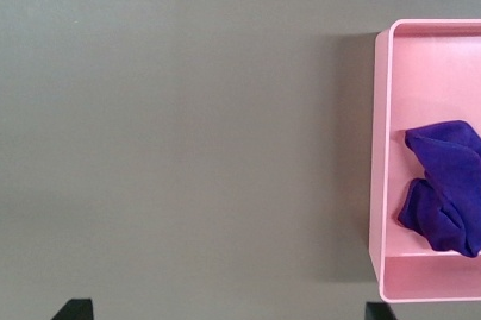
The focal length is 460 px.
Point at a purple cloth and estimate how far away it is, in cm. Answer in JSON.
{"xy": [450, 208], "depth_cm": 56.3}
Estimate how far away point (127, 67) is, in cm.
57.4
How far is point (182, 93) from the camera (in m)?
0.580
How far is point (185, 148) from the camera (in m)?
0.595
